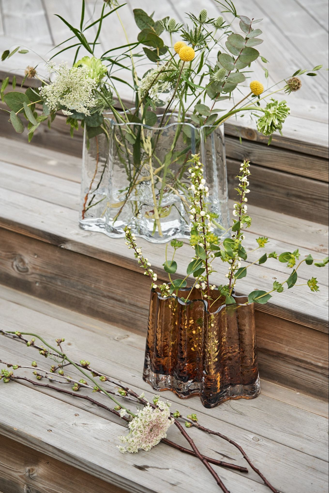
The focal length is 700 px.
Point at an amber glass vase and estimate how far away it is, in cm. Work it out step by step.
Position in the image: (201, 348)
Edges: (149, 319), (258, 379)
Apparent size = √((258 − 149)² + (379 − 319)²) = 124 px
True size ≈ 21.0 cm
Depth = focal length × true size ÷ apparent size = 700 × 21.0 ÷ 124 = 118.5 cm
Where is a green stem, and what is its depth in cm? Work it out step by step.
Position in the image: (77, 367)
Edges: (8, 330), (135, 414)
Apparent size = √((135 − 8)² + (414 − 330)²) = 152 px
True size ≈ 26.1 cm
Depth = focal length × true size ÷ apparent size = 700 × 26.1 ÷ 152 = 120.2 cm
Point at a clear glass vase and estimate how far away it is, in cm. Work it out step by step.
Position in the image: (151, 179)
Edges: (81, 193), (225, 163)
Apparent size = √((225 − 81)² + (193 − 163)²) = 147 px
True size ≈ 27.1 cm
Depth = focal length × true size ÷ apparent size = 700 × 27.1 ÷ 147 = 129.0 cm
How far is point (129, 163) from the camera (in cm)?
127.0
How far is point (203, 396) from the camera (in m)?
1.20
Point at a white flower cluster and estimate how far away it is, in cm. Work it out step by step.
Position in the image: (144, 262)
Edges: (124, 228), (167, 297)
Apparent size = √((167 − 124)² + (297 − 228)²) = 81 px
True size ≈ 13.0 cm
Depth = focal length × true size ÷ apparent size = 700 × 13.0 ÷ 81 = 112.3 cm
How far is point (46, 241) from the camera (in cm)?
139.6
